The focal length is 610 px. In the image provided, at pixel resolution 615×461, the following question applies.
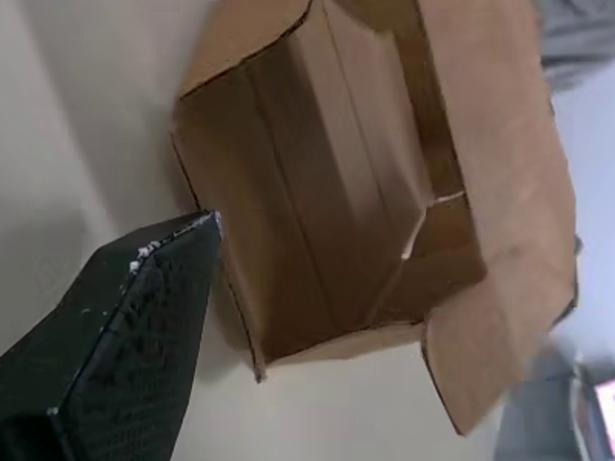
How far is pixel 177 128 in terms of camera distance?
0.415 ft

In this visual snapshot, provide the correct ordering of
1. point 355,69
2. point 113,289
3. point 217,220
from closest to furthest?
point 113,289, point 217,220, point 355,69

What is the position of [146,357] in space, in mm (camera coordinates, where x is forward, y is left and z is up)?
(75, 19, -15)

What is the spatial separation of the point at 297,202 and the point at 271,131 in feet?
0.06

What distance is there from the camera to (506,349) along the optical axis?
11.5cm

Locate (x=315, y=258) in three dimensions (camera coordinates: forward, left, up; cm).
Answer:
(14.9, -0.2, -0.7)

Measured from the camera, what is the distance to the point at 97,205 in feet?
0.36

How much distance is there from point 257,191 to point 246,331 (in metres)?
0.03

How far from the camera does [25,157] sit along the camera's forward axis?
0.10 metres

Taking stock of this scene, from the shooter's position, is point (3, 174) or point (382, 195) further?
point (382, 195)

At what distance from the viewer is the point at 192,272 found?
89 mm

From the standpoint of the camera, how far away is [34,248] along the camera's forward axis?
0.328 ft

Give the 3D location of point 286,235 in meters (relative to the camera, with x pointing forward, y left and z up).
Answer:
(0.143, 0.004, -0.001)

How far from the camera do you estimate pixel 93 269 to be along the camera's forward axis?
0.244 ft

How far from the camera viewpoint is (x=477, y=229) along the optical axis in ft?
0.38

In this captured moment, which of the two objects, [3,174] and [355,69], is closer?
[3,174]

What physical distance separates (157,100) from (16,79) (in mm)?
28

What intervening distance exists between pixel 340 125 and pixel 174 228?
3.70 inches

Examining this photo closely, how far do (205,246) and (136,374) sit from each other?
0.083ft

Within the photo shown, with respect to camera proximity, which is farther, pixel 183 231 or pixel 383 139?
pixel 383 139

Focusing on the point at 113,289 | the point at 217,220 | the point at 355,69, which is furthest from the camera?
the point at 355,69

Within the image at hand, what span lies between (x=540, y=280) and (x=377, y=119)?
9.0 cm

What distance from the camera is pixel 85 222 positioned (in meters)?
0.11
